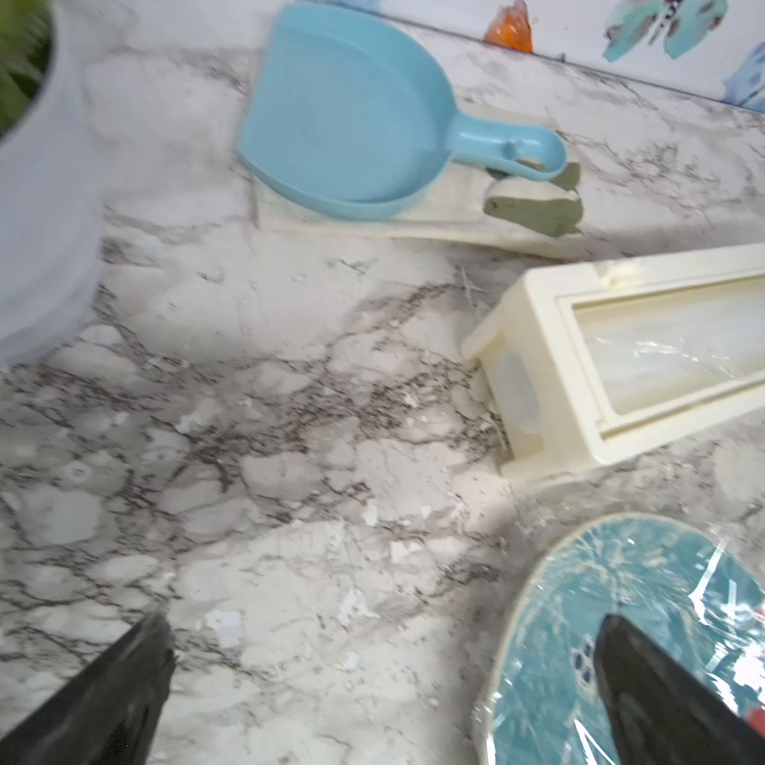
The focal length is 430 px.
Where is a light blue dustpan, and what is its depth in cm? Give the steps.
Pixel: (354, 129)
Edges: (256, 85), (550, 178)
Span in pixels = √((550 − 256)² + (178 − 85)²) = 308 px
True span ≈ 19.7 cm
Depth = focal length × true span ÷ span in pixels = 430 × 19.7 ÷ 308 = 27.5 cm
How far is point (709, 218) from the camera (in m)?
0.411
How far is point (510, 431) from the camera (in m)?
0.254
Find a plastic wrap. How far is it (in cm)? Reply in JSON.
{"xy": [639, 567], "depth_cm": 24.4}
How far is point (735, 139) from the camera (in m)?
0.477
